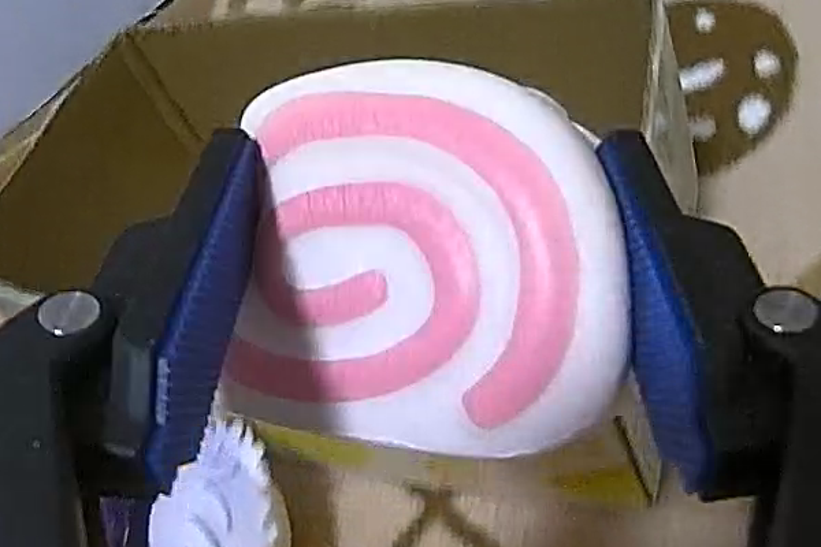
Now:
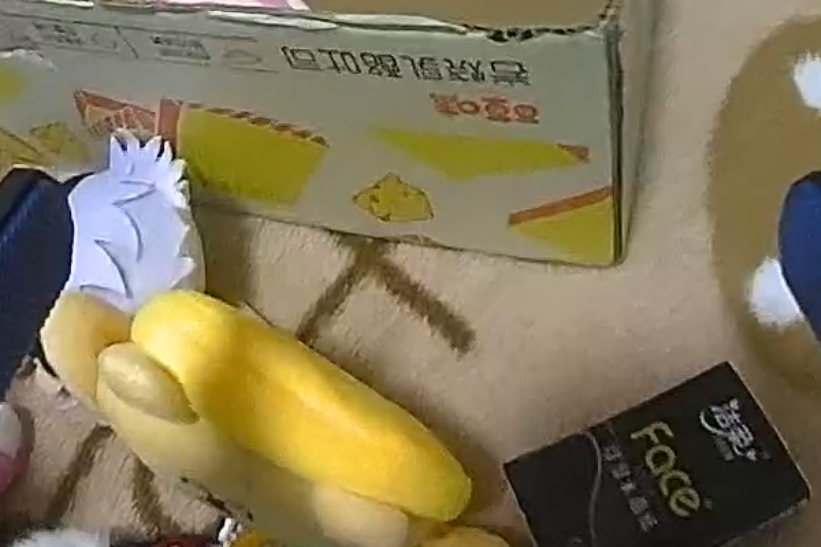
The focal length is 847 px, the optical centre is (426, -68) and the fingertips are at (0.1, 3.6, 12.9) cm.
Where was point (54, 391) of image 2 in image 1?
out of view
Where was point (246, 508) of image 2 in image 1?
out of view
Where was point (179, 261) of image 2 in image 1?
[264, 532]
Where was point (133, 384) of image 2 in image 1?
out of view
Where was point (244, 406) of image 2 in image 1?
out of view
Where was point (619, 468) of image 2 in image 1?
out of view
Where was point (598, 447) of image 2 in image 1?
out of view
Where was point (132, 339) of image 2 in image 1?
out of view
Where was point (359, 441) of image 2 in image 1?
out of view
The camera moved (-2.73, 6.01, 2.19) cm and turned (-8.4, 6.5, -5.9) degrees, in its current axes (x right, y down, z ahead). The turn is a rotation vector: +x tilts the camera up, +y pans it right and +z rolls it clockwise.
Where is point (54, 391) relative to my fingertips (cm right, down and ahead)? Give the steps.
In image 1: out of view, so can't triangulate
Estimated depth ~ 22.3 cm
Right of the camera ~ -12.0 cm
Down from the camera ~ 14.7 cm
Offset = (right, down, depth) - fingertips = (-12.0, 14.7, 22.3) - (0.1, 3.6, 12.9) = (-12.1, 11.1, 9.4) cm
Between the fingers? no
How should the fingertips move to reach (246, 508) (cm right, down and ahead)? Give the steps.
In image 1: out of view, so can't triangulate
Estimated depth ~ 14.6 cm
Right of the camera ~ -3.8 cm
Down from the camera ~ 12.2 cm
Offset = (right, down, depth) - fingertips = (-3.8, 12.2, 14.6) - (0.1, 3.6, 12.9) = (-3.9, 8.6, 1.7) cm
Between the fingers? no
